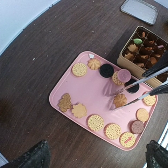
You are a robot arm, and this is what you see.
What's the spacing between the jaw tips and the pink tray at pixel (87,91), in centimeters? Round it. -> 27
